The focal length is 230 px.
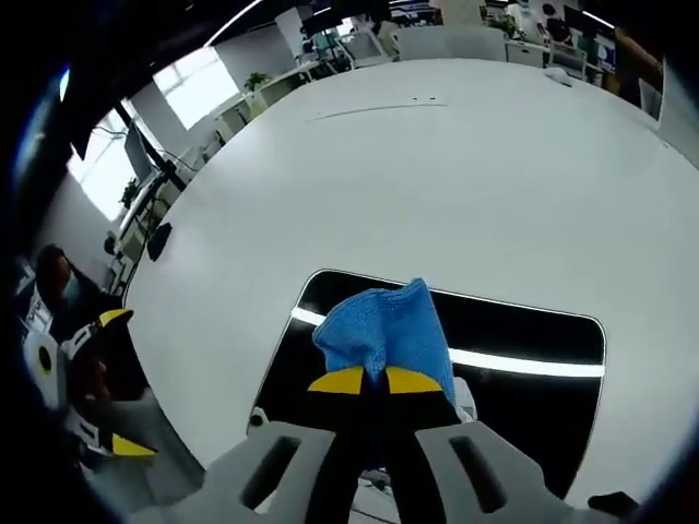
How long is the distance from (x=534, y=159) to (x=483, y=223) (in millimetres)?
132

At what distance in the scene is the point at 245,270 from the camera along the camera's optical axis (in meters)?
0.22

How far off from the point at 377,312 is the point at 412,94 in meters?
0.45

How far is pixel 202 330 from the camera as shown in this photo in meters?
0.20

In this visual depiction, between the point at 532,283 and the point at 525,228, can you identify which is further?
the point at 525,228

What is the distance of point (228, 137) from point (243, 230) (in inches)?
175.56

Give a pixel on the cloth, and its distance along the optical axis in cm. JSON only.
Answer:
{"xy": [383, 325], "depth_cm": 11.5}

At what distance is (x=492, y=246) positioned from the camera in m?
0.15

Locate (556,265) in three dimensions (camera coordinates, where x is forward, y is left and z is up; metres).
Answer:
(0.129, -0.147, 0.000)

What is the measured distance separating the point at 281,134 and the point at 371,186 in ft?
1.10

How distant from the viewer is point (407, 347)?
0.11 meters

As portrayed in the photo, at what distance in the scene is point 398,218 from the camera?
195 millimetres

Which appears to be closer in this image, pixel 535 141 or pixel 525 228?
pixel 525 228

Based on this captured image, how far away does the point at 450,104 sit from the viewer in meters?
0.30

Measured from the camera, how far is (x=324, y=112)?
0.41 meters

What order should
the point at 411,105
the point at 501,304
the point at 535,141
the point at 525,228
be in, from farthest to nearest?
the point at 411,105, the point at 535,141, the point at 525,228, the point at 501,304

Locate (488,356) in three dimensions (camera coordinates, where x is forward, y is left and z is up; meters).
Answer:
(0.114, -0.075, -0.053)

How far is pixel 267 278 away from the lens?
0.20m

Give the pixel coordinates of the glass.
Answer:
(524, 334)
